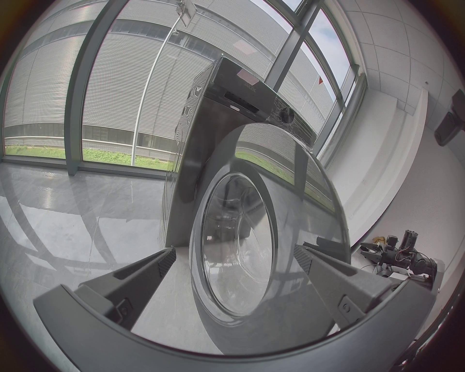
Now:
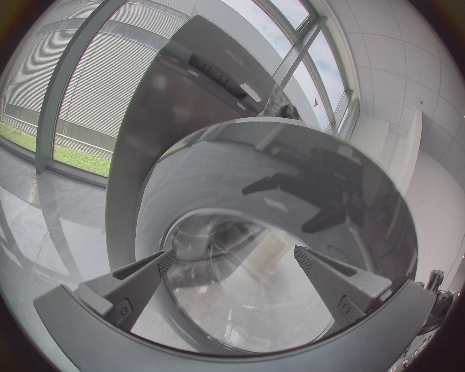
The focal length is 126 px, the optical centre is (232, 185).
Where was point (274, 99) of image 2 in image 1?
[275, 108]
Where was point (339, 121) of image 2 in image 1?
[346, 96]
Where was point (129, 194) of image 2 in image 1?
[193, 174]
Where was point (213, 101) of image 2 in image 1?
[239, 117]
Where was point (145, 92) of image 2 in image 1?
[202, 116]
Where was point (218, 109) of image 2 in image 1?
[242, 121]
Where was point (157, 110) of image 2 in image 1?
[209, 126]
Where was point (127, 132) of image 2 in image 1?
[193, 139]
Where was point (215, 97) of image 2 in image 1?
[240, 115]
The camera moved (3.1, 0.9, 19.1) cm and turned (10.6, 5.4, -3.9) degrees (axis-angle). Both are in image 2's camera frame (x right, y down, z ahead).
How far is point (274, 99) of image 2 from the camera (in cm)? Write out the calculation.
Same point in image 1: (275, 108)
Lens distortion: too large to triangulate
Depth by eye: about 23.1 cm
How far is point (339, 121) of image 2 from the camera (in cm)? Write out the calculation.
Same point in image 1: (346, 96)
Lens distortion: too large to triangulate
Depth by eye: about 167.3 cm
